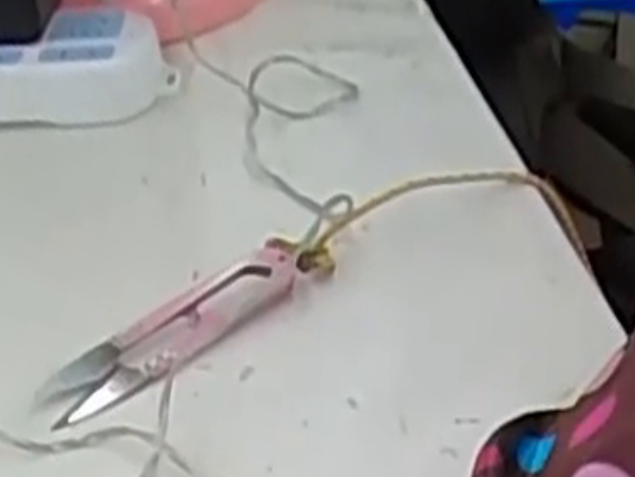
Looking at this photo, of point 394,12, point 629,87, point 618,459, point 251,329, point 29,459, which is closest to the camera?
point 618,459

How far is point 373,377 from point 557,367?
0.060 metres

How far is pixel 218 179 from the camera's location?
535mm

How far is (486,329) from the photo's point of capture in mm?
427

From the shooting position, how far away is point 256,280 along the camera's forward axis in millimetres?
447

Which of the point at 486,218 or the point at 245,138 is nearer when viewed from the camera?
the point at 486,218

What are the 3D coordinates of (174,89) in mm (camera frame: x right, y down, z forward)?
(-69, -72, 608)

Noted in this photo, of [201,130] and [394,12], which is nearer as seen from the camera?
[201,130]

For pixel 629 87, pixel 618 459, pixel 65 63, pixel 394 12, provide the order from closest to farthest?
pixel 618 459
pixel 65 63
pixel 394 12
pixel 629 87

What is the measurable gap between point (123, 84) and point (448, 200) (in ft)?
0.601

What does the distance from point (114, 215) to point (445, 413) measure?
205 mm

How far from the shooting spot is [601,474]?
0.904 ft

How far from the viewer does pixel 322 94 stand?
1.929ft

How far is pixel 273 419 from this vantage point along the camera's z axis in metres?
0.398

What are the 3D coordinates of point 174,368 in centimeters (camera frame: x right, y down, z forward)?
(-4.8, 4.3, 42.3)

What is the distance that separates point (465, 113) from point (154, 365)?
23.6 centimetres

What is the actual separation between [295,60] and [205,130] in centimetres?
8.2

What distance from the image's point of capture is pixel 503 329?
0.429 m

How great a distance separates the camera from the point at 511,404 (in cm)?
40.3

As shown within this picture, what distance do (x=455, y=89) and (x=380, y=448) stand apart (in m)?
0.256

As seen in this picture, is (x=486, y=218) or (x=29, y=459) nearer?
(x=29, y=459)

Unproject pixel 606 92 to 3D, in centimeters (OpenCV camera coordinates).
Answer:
(20.7, -10.4, 90.7)

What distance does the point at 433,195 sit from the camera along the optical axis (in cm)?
47.5
